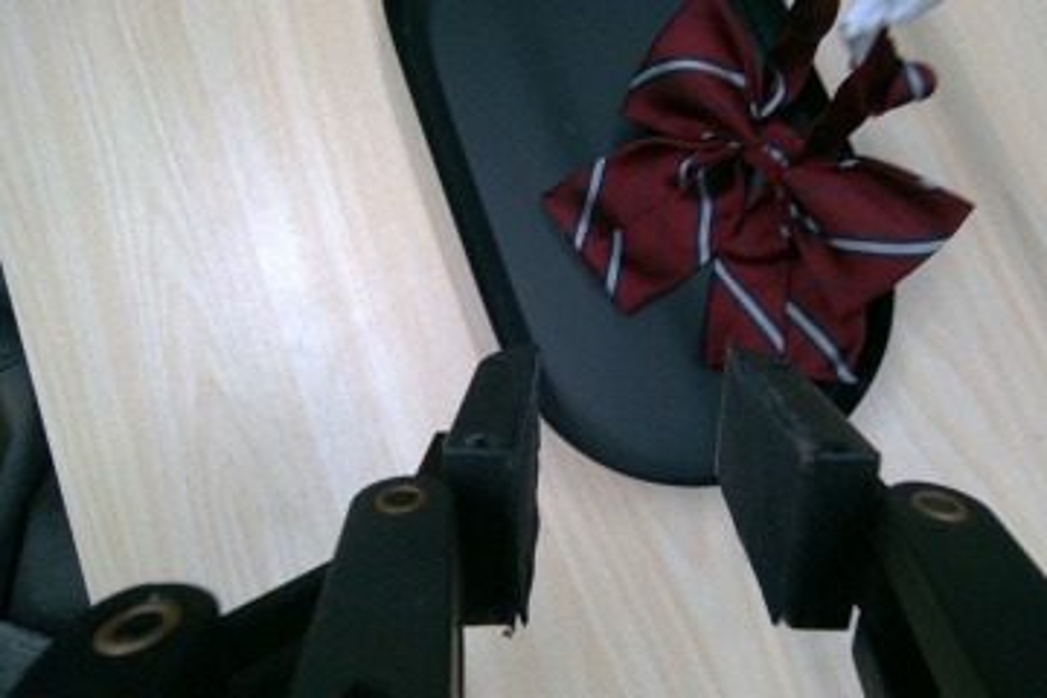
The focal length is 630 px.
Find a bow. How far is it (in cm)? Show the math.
Pixel: (734, 196)
Endpoints: (633, 87), (903, 278)
Span in the image = √((903 - 633)² + (278 - 87)²) = 331 px
Real span ≈ 12.4 cm
Distance = focal length × real span / span in the image = 630 × 12.4 / 331 = 23.6 cm
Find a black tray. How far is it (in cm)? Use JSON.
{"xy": [522, 65], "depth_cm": 28.1}
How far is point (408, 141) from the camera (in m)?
0.281
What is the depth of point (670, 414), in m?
0.260
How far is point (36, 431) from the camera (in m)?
0.351
